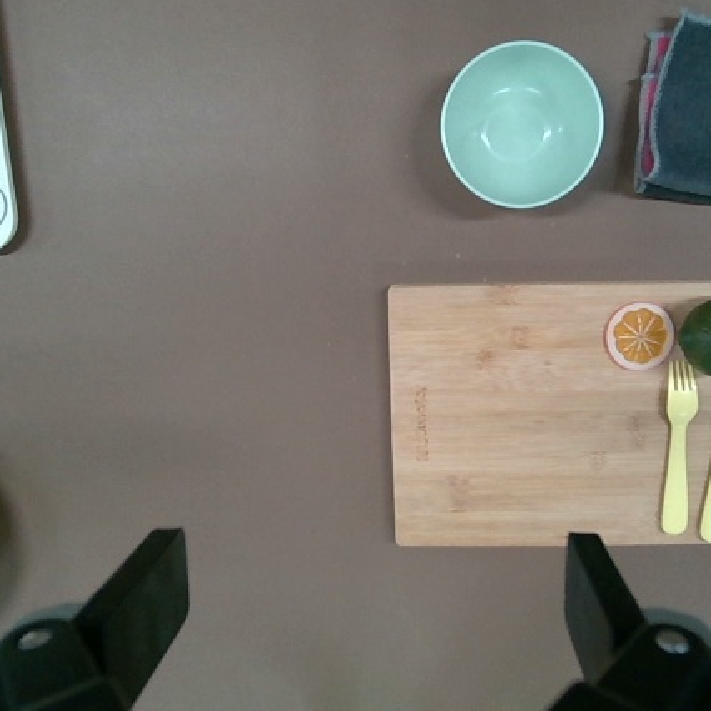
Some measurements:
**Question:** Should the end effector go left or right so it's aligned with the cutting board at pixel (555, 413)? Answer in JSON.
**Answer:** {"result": "right"}

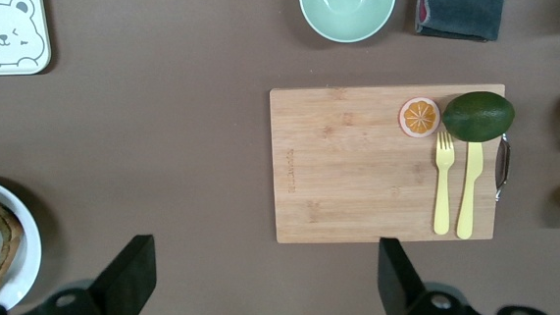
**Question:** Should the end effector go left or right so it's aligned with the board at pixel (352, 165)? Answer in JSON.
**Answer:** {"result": "right"}

